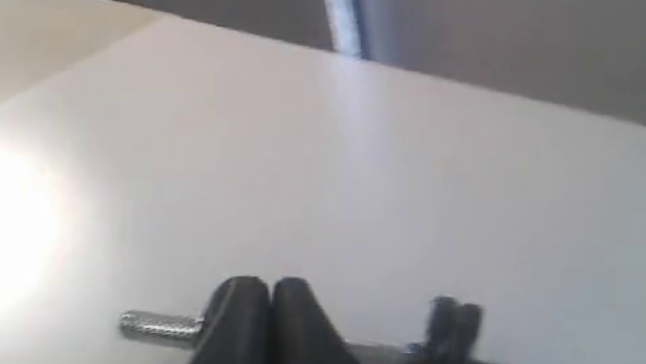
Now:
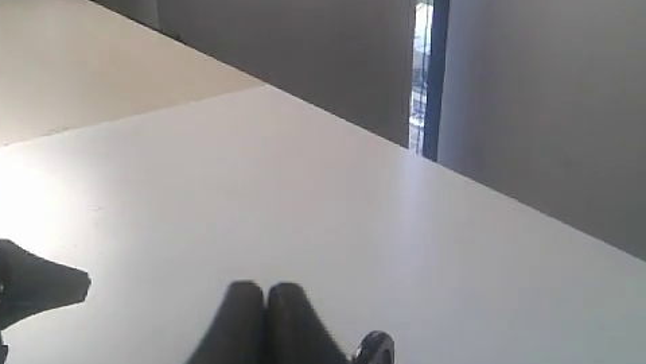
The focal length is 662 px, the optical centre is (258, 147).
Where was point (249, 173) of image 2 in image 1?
[143, 120]
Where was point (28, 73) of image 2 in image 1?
out of view
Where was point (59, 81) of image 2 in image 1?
out of view
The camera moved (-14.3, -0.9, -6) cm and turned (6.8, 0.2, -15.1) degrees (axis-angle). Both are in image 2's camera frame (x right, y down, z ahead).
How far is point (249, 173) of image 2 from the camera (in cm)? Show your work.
Match in image 1: (143, 120)
Lens distortion: small
With the camera's turn undone = (143, 120) rotated by (-6.8, -0.2, 15.1) degrees = (141, 168)
Parallax in x = 141 - 249 = -108 px
Pixels from centre = 141 - 258 = -117 px
Depth = (focal length * move right - pixels from centre * move ahead) / parallax = (662 * (-14.3) - (-117) * (-6)) / (-108) = (-9466.6 - 702) / (-108) = -10168.6 / (-108) = 94.2 cm
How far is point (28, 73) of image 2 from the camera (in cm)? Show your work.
Match in image 1: out of view, so can't triangulate
Depth ≈ 142.1 cm
